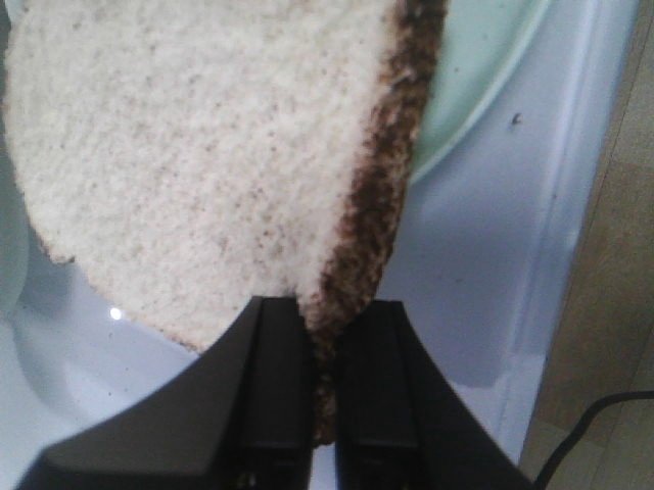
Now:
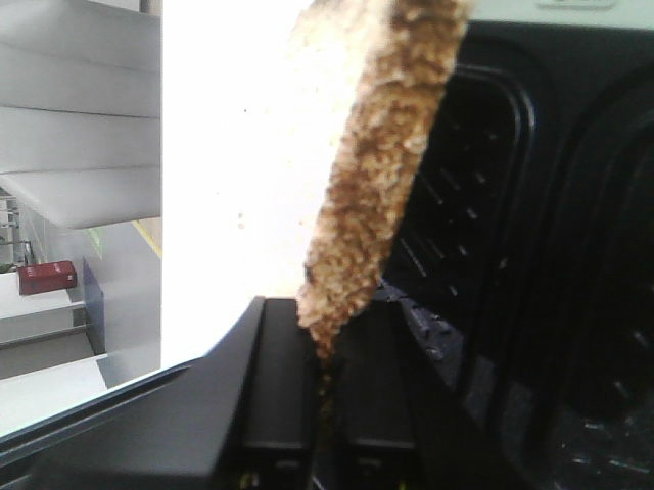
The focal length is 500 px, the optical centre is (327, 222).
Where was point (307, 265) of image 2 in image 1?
moved
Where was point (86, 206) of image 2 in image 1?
out of view
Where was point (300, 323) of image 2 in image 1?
moved
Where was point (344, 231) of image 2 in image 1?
moved
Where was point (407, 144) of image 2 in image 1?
moved
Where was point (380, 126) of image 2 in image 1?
moved
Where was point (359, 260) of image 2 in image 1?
moved
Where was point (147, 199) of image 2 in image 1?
out of view
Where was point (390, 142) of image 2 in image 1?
moved
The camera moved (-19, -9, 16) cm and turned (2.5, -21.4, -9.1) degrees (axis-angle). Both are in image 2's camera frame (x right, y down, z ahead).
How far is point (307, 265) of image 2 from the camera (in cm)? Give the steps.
In image 1: it moved, so can't triangulate
Depth ≈ 10.1 cm
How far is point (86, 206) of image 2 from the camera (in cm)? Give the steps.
In image 1: out of view, so can't triangulate
Depth ≈ 116.2 cm
